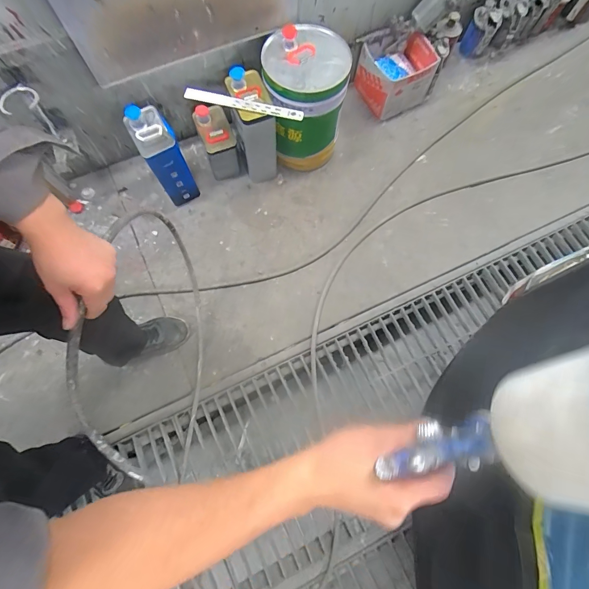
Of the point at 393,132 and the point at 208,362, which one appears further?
the point at 393,132

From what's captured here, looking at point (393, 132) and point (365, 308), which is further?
point (393, 132)

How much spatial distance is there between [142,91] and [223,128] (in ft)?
0.984

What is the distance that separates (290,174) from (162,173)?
18.78 inches

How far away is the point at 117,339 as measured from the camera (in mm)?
869

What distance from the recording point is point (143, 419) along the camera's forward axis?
1.022 m

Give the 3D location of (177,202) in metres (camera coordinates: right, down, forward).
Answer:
(-0.421, -0.332, 1.205)

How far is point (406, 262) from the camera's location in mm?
1183

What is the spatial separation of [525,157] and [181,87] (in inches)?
53.69

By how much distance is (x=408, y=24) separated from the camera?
120.5 centimetres

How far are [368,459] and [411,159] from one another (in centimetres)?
131.2

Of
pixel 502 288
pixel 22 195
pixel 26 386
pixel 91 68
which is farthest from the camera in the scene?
pixel 502 288

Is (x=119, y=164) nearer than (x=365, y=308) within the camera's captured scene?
No

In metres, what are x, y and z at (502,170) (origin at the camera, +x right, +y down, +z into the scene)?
(0.837, -0.498, 1.314)

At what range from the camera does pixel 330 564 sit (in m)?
0.909

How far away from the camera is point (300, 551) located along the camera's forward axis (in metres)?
0.922

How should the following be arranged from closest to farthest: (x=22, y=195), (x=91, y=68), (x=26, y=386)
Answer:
(x=22, y=195)
(x=91, y=68)
(x=26, y=386)

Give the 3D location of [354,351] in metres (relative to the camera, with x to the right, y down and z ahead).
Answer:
(0.207, 0.194, 1.115)

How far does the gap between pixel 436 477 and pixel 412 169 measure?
1.279 m

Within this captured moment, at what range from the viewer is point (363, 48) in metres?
1.230

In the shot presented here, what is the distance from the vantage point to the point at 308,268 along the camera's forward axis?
3.778ft

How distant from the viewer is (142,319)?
110.8 cm

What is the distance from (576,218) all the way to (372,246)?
82.8cm
